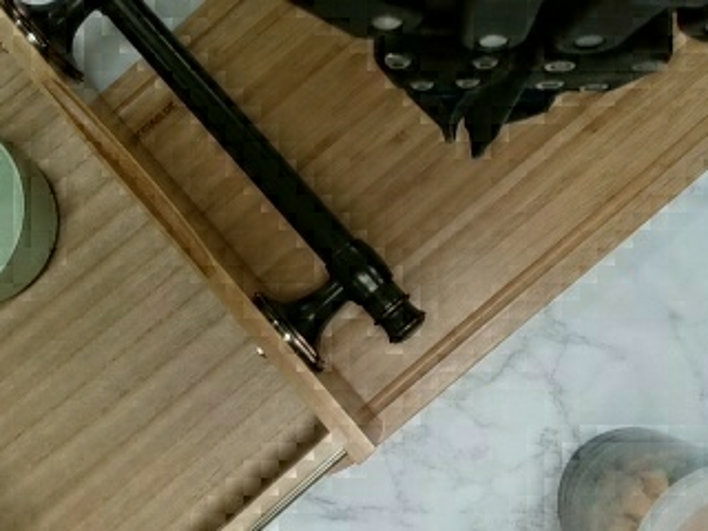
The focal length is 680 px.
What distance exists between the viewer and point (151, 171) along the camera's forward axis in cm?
38.0

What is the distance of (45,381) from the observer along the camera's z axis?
0.424 meters

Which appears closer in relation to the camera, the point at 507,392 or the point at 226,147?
the point at 226,147

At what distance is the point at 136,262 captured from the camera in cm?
43.0

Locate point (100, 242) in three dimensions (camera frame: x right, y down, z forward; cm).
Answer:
(-16.2, -1.5, 43.2)

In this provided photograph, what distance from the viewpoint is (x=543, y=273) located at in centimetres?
42.6

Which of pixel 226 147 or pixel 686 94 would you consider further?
pixel 686 94

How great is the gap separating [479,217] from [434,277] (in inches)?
1.84

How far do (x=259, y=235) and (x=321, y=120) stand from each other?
0.279ft

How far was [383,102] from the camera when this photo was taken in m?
0.441

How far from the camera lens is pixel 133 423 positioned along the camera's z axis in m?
0.417

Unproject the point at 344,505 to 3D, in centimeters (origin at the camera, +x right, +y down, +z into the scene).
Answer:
(-0.6, 15.2, 43.5)

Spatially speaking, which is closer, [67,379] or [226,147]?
[226,147]

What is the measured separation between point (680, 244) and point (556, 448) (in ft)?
0.491

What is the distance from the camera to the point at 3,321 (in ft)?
1.410

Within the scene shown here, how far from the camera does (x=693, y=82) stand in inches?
16.96

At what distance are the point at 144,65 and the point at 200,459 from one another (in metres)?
0.257

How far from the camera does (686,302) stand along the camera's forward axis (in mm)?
434

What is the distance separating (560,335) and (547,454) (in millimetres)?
75

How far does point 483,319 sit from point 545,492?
0.114 metres

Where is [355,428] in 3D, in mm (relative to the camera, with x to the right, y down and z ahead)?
(0, 77, 323)
